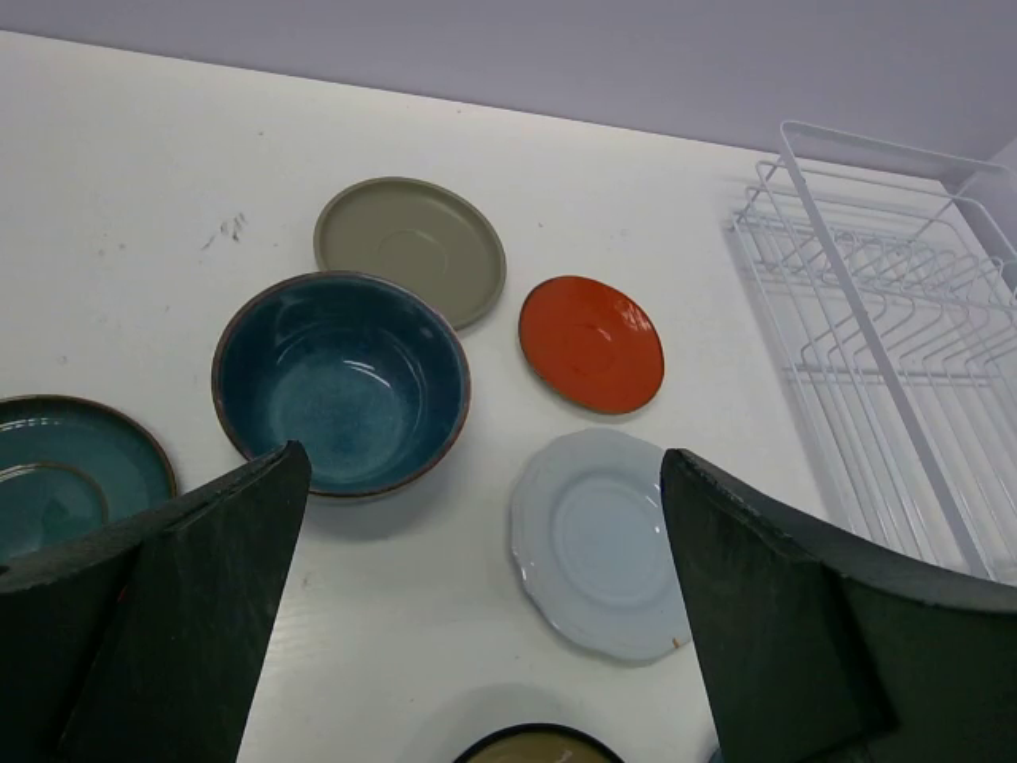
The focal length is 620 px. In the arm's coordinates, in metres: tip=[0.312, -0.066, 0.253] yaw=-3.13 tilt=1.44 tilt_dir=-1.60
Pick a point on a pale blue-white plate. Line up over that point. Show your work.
Pale blue-white plate: at (591, 549)
Going straight down, the gripper lands at: (361, 632)
Error right in the picture ≈ 0.140 m
Error up in the picture ≈ 0.059 m
Picture right, in the arm's axes = (cos(yaw), sin(yaw)) = (cos(-3.13), sin(-3.13)) = (-1.000, -0.012)
Picture up, in the arm's axes = (-sin(yaw), cos(yaw)) = (0.012, -1.000)
Move = error right × picture right + error up × picture up = 0.140 × (-1.000, -0.012) + 0.059 × (0.012, -1.000) = (-0.139, -0.061) m
Goal = tip + move = (0.312, -0.066) + (-0.139, -0.061) = (0.173, -0.127) m
Distance to move = √((-0.139)² + (-0.061)²) = 0.152 m
Lined up before moving (within 0.02 m)? 0.152 ≥ 0.02, so no
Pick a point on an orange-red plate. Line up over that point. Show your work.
Orange-red plate: at (591, 342)
Going straight down, the gripper lands at: (361, 632)
Error right in the picture ≈ 0.146 m
Error up in the picture ≈ 0.219 m
Picture right, in the arm's axes = (cos(yaw), sin(yaw)) = (cos(-3.13), sin(-3.13)) = (-1.000, -0.012)
Picture up, in the arm's axes = (-sin(yaw), cos(yaw)) = (0.012, -1.000)
Move = error right × picture right + error up × picture up = 0.146 × (-1.000, -0.012) + 0.219 × (0.012, -1.000) = (-0.143, -0.221) m
Goal = tip + move = (0.312, -0.066) + (-0.143, -0.221) = (0.169, -0.287) m
Distance to move = √((-0.143)² + (-0.221)²) = 0.263 m
Lined up before moving (within 0.02 m)? 0.263 ≥ 0.02, so no
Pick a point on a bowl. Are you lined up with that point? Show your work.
Bowl: at (334, 361)
Going straight down, the gripper lands at: (361, 632)
Error right in the picture ≈ -0.040 m
Error up in the picture ≈ 0.157 m
Picture right, in the arm's axes = (cos(yaw), sin(yaw)) = (cos(-3.13), sin(-3.13)) = (-1.000, -0.012)
Picture up, in the arm's axes = (-sin(yaw), cos(yaw)) = (0.012, -1.000)
Move = error right × picture right + error up × picture up = -0.040 × (-1.000, -0.012) + 0.157 × (0.012, -1.000) = (0.042, -0.157) m
Goal = tip + move = (0.312, -0.066) + (0.042, -0.157) = (0.354, -0.223) m
Distance to move = √(0.042² + (-0.157)²) = 0.163 m
Lined up (within 0.02 m)? 0.163 ≥ 0.02, so no
